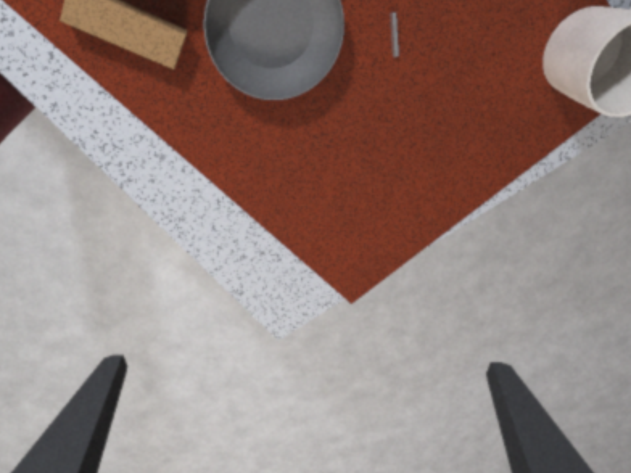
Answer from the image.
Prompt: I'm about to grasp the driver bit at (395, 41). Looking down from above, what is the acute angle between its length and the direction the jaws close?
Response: 80°

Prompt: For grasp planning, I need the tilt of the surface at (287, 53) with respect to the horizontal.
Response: 1°

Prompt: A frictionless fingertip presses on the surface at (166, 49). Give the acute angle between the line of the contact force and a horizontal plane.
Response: 90°

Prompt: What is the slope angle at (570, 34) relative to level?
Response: 87°

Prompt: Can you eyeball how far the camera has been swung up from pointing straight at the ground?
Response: 33°

